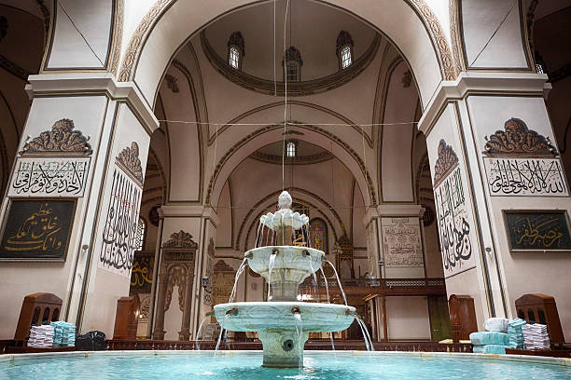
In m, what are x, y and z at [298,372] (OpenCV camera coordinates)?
(0.09, 1.28, 2.74)

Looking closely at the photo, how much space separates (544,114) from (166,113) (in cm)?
855

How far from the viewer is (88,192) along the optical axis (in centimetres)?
540

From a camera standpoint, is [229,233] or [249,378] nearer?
[249,378]

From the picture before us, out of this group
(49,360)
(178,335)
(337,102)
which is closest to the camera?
(49,360)

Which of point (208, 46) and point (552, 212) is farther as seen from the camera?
point (208, 46)

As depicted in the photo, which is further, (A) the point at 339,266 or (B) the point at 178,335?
(A) the point at 339,266

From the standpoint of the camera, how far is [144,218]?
1689 centimetres

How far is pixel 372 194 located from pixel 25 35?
972cm

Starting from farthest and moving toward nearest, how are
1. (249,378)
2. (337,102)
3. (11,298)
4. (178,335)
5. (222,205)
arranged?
(222,205) → (337,102) → (178,335) → (11,298) → (249,378)

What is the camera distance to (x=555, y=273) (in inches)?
195

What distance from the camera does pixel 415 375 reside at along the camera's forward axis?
247 cm

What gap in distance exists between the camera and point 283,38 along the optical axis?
12570 mm

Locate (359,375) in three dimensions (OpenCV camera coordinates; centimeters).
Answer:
(48, 121, 254)

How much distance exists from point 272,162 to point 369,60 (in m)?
6.64

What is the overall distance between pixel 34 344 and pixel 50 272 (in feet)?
3.55

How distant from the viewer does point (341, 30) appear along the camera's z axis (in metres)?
12.1

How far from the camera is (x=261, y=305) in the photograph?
2682 millimetres

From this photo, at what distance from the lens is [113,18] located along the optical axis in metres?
6.32

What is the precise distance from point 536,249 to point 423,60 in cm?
370

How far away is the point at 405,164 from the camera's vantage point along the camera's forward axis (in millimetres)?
11039

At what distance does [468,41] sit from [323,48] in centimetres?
705

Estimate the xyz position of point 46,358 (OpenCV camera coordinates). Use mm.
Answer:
(-2093, 1473, 3418)
